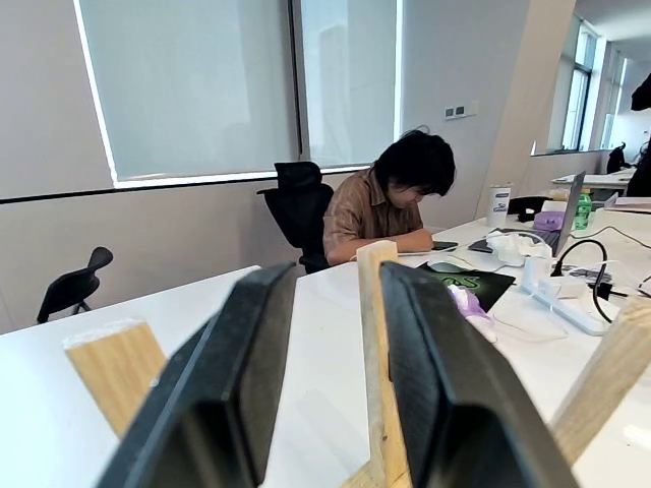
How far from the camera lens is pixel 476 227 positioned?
0.958 m

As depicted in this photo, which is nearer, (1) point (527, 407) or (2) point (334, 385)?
(1) point (527, 407)

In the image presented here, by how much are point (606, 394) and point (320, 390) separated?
0.308 meters

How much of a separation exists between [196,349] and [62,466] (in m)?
0.397

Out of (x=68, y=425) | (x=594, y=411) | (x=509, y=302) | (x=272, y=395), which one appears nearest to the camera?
(x=272, y=395)

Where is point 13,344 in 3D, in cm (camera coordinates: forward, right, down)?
(53.4, -55.4, 14.9)

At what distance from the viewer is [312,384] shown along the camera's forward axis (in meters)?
0.387

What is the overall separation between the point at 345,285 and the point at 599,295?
17.39 inches

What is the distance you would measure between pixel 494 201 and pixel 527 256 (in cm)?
35.8

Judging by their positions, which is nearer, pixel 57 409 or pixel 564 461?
pixel 564 461

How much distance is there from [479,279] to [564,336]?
0.676ft

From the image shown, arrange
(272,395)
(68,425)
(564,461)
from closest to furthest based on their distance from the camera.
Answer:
(564,461) < (272,395) < (68,425)

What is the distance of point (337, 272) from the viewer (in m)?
0.728

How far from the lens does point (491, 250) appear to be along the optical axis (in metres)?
0.767

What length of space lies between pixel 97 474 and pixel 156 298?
415 mm

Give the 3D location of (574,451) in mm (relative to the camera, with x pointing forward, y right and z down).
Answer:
(128, 102, 81)

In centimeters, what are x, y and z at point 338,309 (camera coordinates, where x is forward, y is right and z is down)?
(55.4, 1.5, 9.1)

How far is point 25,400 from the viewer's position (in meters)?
0.402

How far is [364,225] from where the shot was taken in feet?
3.164

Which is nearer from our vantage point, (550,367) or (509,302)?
(550,367)

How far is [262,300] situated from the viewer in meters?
0.068

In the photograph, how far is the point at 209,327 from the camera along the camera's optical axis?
0.064 meters

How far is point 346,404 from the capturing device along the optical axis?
0.355m
